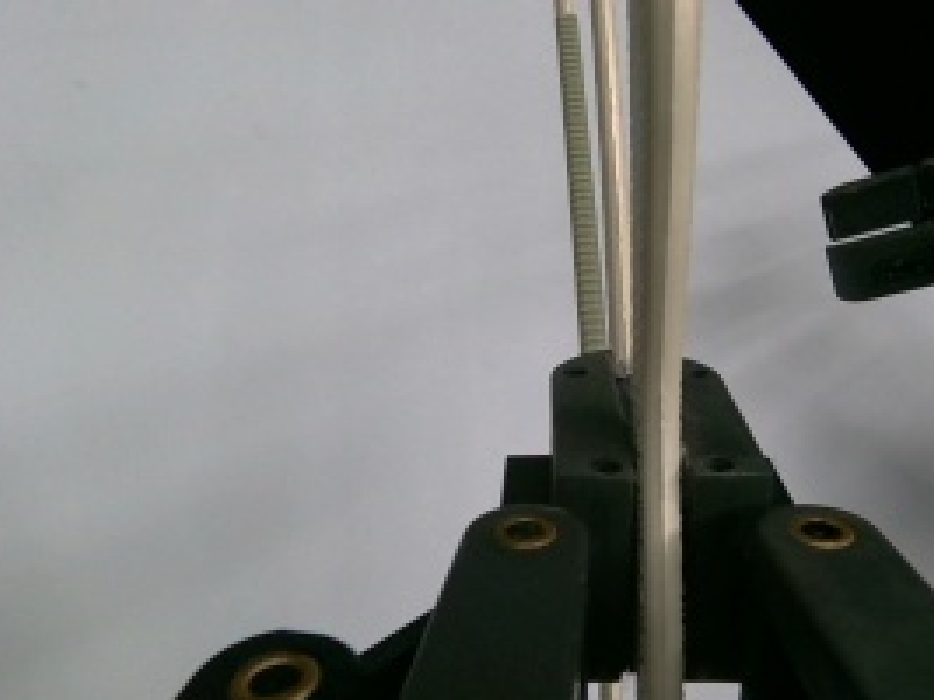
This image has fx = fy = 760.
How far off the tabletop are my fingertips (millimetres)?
174

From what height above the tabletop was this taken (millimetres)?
252

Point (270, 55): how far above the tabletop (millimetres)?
0

